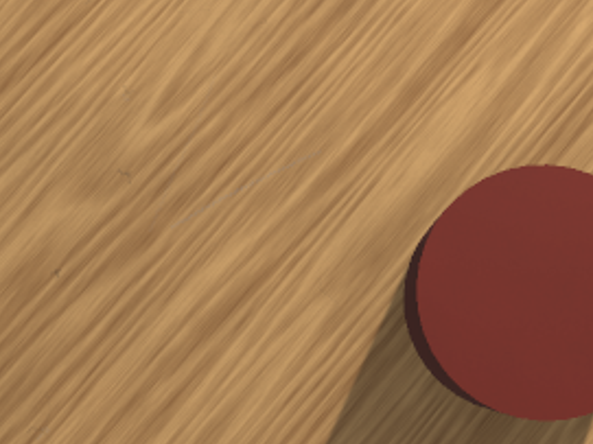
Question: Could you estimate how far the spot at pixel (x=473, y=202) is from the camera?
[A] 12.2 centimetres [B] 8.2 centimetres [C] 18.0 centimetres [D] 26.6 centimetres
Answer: [C]

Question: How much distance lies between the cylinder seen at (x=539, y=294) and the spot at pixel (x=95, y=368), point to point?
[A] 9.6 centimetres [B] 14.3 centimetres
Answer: [A]

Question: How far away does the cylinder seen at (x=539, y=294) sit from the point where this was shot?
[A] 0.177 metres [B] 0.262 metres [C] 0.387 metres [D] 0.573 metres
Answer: [A]

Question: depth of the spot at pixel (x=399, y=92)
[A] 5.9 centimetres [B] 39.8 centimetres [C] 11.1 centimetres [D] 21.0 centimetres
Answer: [D]

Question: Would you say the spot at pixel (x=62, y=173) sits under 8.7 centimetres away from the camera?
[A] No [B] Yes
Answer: [A]

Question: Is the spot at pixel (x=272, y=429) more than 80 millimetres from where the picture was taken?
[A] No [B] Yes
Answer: [B]

